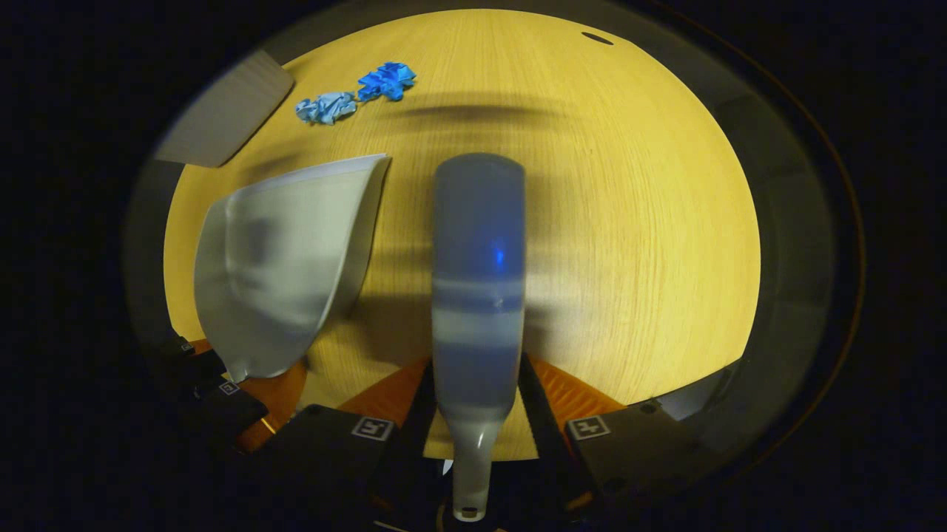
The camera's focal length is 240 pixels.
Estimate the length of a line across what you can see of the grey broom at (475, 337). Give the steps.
Actual size ≈ 3.4 cm
Edges: (432, 337), (522, 339)
Apparent size = √((522 - 432)² + (339 - 337)²) = 90 px
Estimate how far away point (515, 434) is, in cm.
14.6
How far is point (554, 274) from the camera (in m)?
0.12
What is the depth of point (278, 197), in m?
0.13
